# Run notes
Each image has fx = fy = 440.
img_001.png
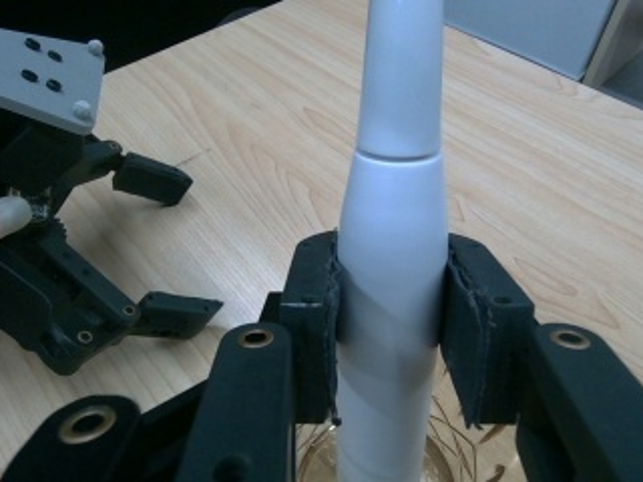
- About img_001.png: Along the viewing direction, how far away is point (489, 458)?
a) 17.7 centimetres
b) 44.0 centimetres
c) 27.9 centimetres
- a
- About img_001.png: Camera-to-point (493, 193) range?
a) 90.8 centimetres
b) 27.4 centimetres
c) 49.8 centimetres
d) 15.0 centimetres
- b
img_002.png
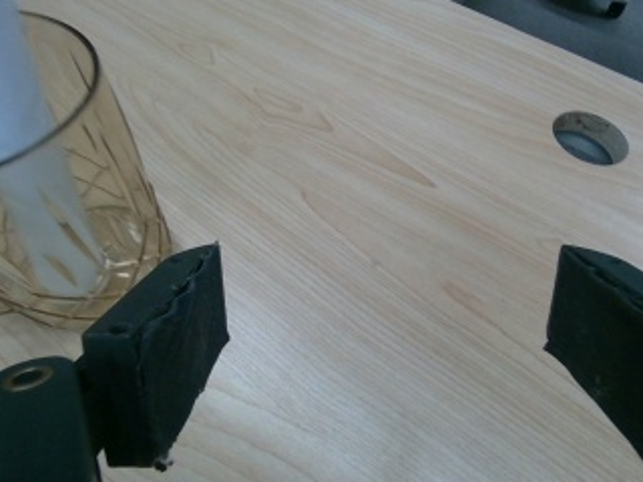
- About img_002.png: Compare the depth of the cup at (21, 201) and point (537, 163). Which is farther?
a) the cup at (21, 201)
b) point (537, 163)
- b
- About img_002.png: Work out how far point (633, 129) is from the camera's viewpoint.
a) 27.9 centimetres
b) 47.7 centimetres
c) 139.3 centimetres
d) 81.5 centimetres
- a
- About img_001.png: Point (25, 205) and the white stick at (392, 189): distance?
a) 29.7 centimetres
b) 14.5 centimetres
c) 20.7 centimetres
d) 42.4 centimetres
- b
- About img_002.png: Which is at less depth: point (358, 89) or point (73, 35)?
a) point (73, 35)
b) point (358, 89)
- a
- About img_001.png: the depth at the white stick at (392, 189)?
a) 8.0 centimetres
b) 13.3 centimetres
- a
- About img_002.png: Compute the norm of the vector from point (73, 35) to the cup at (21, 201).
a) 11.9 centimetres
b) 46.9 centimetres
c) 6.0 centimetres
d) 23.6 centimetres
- c
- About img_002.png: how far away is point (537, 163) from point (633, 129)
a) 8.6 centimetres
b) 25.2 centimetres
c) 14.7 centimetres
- a
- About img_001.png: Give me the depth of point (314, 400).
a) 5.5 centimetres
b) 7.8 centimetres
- b
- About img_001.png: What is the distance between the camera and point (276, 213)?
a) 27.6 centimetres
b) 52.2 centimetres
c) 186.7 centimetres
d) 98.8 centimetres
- a
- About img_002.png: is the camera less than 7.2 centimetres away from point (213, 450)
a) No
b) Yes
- a
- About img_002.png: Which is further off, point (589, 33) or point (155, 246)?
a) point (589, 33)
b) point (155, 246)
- a
